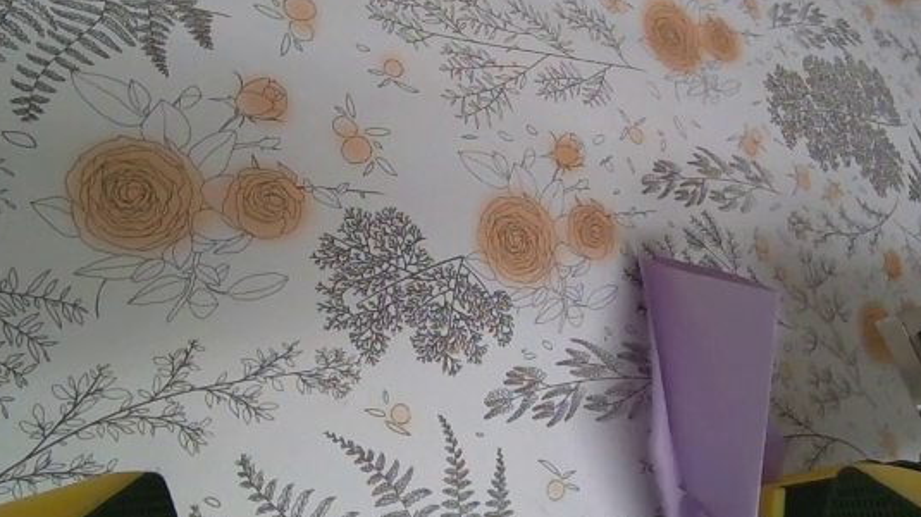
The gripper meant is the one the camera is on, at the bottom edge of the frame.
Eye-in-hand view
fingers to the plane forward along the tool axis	154 mm
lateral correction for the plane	92 mm to the right
